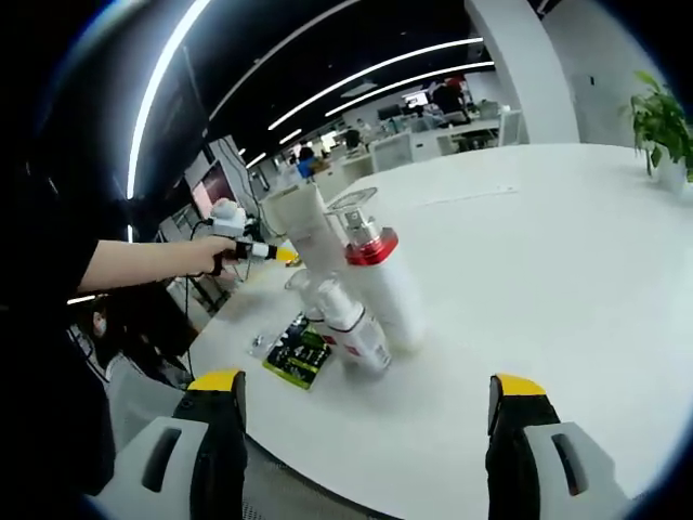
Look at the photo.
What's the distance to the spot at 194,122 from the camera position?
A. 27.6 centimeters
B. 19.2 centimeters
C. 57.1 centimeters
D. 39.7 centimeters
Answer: D. 39.7 centimeters
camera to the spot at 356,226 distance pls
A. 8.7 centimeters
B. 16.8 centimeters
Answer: B. 16.8 centimeters
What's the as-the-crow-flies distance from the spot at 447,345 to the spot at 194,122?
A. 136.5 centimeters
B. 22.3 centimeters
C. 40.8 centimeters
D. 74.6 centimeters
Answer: D. 74.6 centimeters
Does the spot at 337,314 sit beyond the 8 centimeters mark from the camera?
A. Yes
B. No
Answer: A. Yes
